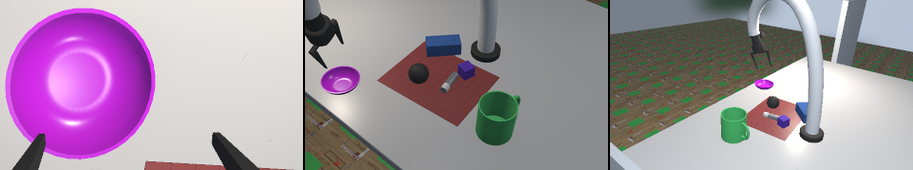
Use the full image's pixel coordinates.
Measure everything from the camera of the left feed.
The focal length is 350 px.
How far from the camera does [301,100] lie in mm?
351

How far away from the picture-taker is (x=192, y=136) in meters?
0.306

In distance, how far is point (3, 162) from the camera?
24.1 centimetres

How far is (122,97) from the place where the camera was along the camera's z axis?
0.262 meters

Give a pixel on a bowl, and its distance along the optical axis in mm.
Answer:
(80, 82), 251 mm

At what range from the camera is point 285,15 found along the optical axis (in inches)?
12.72

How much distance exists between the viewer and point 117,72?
260 millimetres
